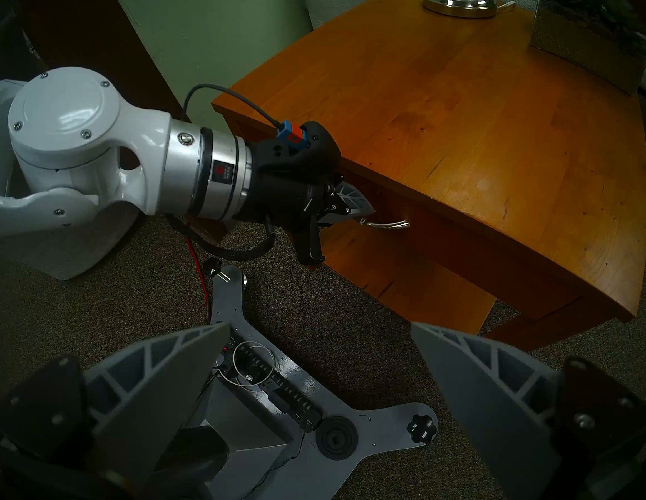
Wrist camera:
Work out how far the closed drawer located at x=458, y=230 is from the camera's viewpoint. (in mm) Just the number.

258

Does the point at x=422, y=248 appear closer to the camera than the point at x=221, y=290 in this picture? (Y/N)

Y.

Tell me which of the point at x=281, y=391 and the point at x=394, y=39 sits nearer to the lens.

point at x=394, y=39

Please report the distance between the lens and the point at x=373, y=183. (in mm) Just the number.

294

